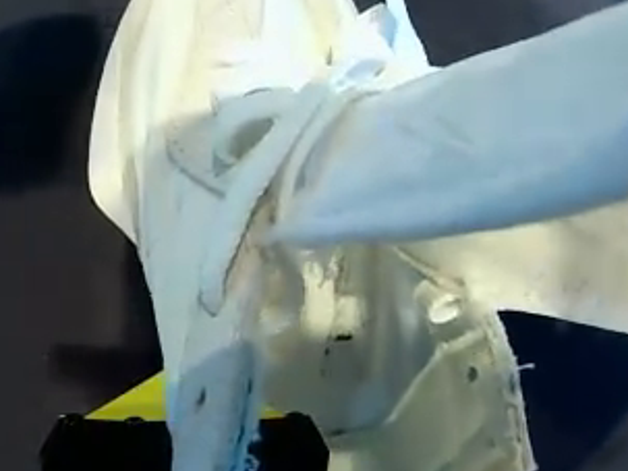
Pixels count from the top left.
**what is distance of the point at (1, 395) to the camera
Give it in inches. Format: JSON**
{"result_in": 6.5}

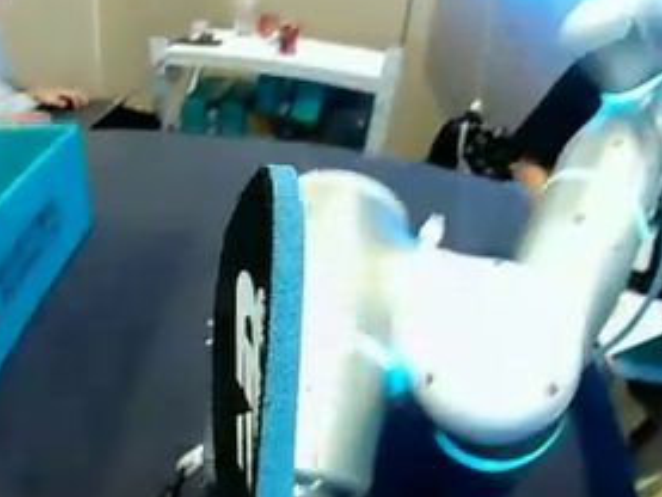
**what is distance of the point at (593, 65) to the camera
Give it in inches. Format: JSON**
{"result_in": 17.4}

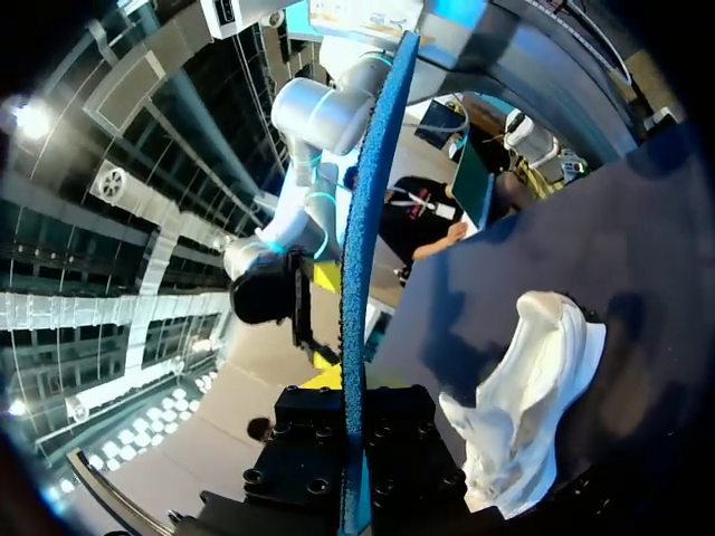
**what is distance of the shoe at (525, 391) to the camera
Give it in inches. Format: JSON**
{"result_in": 7.8}

